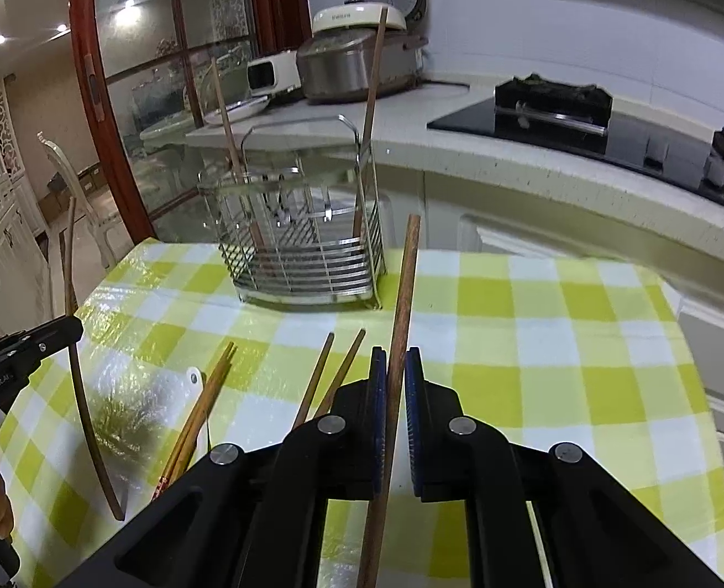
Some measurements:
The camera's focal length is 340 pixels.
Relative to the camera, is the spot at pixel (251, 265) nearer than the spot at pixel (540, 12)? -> yes
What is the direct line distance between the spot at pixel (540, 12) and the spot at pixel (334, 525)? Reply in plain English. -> roughly 106.0 cm
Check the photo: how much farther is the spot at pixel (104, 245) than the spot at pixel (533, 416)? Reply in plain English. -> It's 149.4 cm deeper.
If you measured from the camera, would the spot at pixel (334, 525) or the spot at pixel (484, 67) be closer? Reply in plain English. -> The spot at pixel (334, 525) is closest.
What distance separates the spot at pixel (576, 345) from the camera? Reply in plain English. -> That's 26.3 cm.
